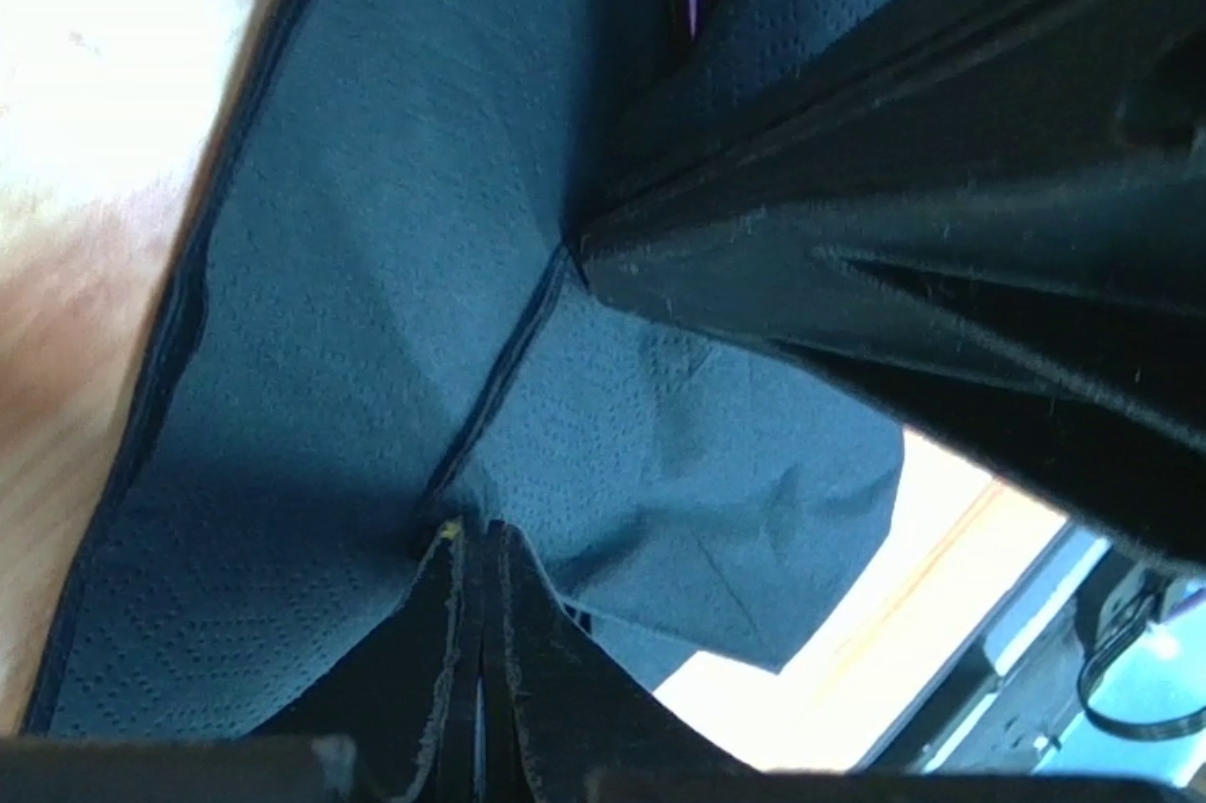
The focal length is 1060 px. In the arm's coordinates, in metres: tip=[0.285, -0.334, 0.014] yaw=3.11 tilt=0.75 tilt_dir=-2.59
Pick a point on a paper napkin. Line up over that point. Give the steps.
Paper napkin: at (360, 308)
Spot straight below the gripper: (467, 536)
Gap right in the image: about -0.017 m
Gap up in the image: about 0.040 m
Image right, in the arm's axes = (cos(yaw), sin(yaw)) = (cos(3.11), sin(3.11)) = (-1.000, 0.032)
Image up, in the arm's axes = (-sin(yaw), cos(yaw)) = (-0.032, -1.000)
Move = gap right * image right + gap up * image up = -0.017 * (-1.000, 0.032) + 0.040 * (-0.032, -1.000) = (0.016, -0.041) m
Goal = tip + move = (0.285, -0.334) + (0.016, -0.041) = (0.301, -0.375) m
Length of the move = sqrt(0.016^2 + (-0.041)^2) = 0.044 m
Lined up before the move (within 0.02 m)? 0.044 >= 0.02, so no
